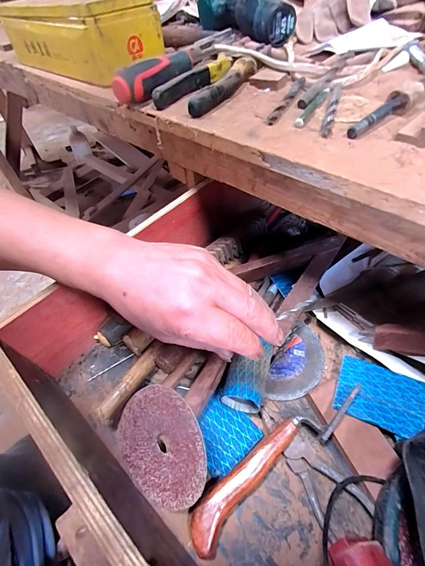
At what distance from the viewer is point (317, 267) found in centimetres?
34.1

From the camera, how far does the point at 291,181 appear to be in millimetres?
260

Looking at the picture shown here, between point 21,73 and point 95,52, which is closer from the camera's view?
point 95,52

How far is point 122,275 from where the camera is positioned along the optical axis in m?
0.211

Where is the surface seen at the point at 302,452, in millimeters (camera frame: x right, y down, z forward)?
(80, 151, 252)

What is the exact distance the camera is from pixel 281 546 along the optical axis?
0.727ft

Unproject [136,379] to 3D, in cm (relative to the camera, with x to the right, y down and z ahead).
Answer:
(-7.9, 9.9, 29.3)

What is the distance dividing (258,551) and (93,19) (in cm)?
52.7

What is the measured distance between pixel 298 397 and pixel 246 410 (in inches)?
2.19

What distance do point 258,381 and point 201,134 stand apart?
0.241 m

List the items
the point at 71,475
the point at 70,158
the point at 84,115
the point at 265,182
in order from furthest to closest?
the point at 70,158, the point at 84,115, the point at 265,182, the point at 71,475

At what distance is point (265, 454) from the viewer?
0.243 m

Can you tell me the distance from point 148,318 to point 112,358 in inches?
6.33

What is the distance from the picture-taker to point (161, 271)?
205 mm

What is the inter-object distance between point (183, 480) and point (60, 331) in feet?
0.615

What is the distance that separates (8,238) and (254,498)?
0.298 m

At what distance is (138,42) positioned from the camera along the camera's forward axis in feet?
1.146

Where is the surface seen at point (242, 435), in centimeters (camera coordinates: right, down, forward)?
(2.8, 14.4, 26.7)

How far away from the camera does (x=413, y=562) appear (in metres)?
0.199

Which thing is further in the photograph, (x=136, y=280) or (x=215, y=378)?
(x=215, y=378)

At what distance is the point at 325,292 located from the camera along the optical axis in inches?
13.83

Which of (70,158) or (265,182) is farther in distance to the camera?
(70,158)

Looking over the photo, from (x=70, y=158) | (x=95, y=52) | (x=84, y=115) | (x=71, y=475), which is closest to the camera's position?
(x=71, y=475)
